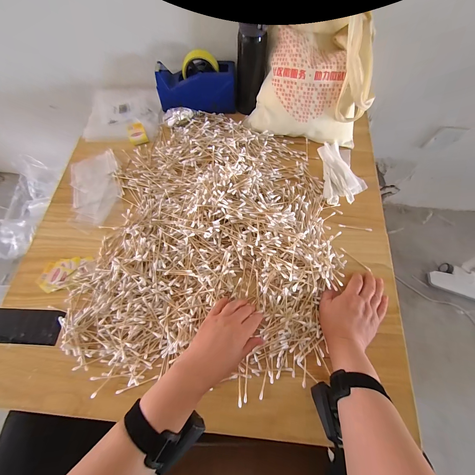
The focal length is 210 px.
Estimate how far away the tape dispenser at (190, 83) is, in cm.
55.0
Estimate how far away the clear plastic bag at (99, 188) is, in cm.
51.1
